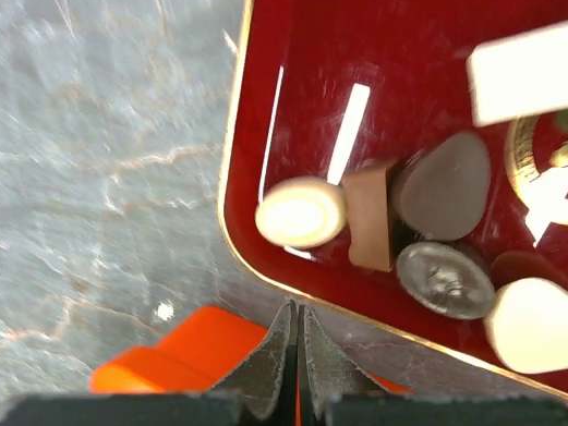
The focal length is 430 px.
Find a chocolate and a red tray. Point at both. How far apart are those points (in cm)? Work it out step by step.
Chocolate: pixel (440, 190), depth ≈ 13.6 cm
Red tray: pixel (312, 45), depth ≈ 15.1 cm
Offset across the image ≈ 6.8 cm
Depth offset = 15.1 - 13.6 = 1.5 cm
Total distance = √(offset across the image² + depth offset²) = √(6.8² + 1.5²) = 7.0 cm
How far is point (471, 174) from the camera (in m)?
0.135
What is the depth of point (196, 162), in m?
0.186
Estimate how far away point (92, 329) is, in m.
0.249
